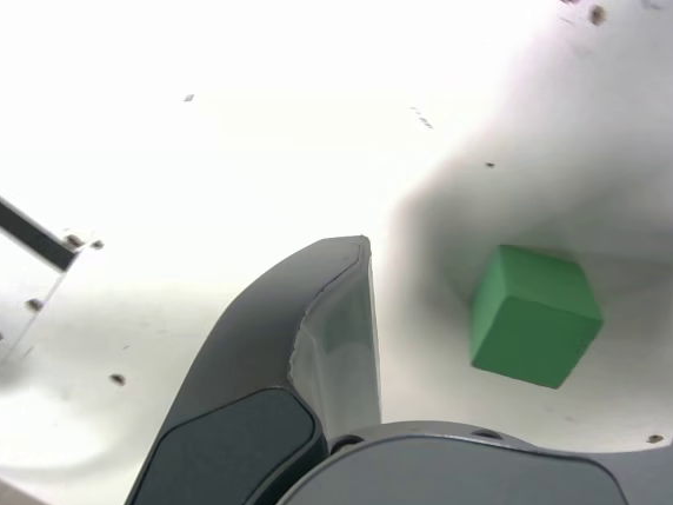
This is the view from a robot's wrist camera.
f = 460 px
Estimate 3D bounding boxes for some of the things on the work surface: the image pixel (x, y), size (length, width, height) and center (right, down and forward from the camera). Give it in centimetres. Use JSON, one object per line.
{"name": "green cube", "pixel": [534, 316], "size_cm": [4.2, 4.2, 3.8], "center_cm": [8.2, 2.5, 19.3]}

